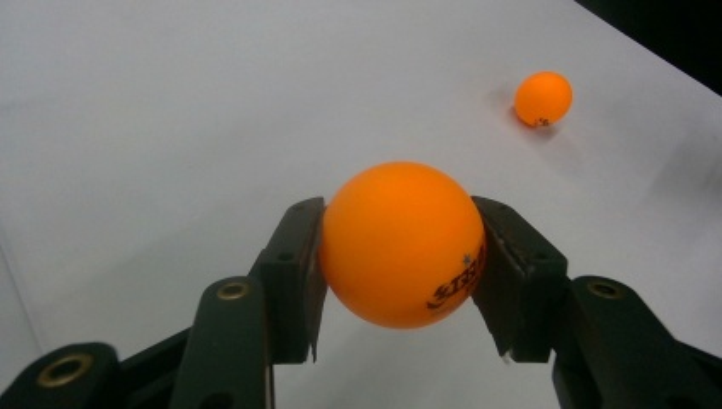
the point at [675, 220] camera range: 27 cm
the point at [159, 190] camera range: 19 cm
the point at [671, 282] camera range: 24 cm
